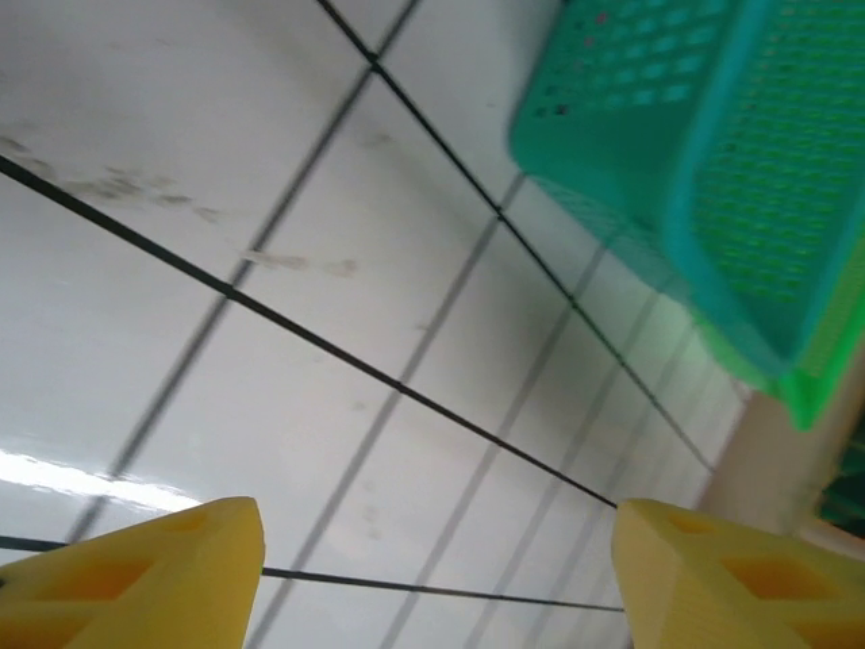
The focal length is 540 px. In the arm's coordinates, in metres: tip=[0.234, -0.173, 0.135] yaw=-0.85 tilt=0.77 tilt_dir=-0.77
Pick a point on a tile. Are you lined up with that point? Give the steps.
Tile: at (172, 114)
Going straight down, the gripper lands at: (175, 323)
Gap right in the picture ≈ 0.011 m
Gap up in the picture ≈ 0.065 m
Picture right, in the arm's axes = (cos(yaw), sin(yaw)) = (cos(-0.85), sin(-0.85)) = (0.660, -0.751)
Picture up, in the arm's axes = (-sin(yaw), cos(yaw)) = (0.751, 0.660)
Move = gap right * picture right + gap up * picture up = 0.011 * (0.660, -0.751) + 0.065 * (0.751, 0.660) = (0.056, 0.035) m
New position = tip + move = (0.234, -0.173) + (0.056, 0.035) = (0.290, -0.138) m
Length of the move = sqrt(0.056^2 + 0.035^2) = 0.066 m
Lined up (within 0.02 m)? 0.066 >= 0.02, so no
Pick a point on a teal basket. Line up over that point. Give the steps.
Teal basket: at (695, 127)
Going straight down, the gripper lands at: (175, 323)
Gap right in the picture ≈ 0.130 m
Gap up in the picture ≈ 0.060 m
Picture right, in the arm's axes = (cos(yaw), sin(yaw)) = (cos(-0.85), sin(-0.85)) = (0.660, -0.751)
Picture up, in the arm's axes = (-sin(yaw), cos(yaw)) = (0.751, 0.660)
Move = gap right * picture right + gap up * picture up = 0.130 * (0.660, -0.751) + 0.060 * (0.751, 0.660) = (0.131, -0.058) m
New position = tip + move = (0.234, -0.173) + (0.131, -0.058) = (0.365, -0.231) m
Length of the move = sqrt(0.131^2 + (-0.058)^2) = 0.143 m
Already lined up (within 0.02 m)? 0.143 >= 0.02, so no
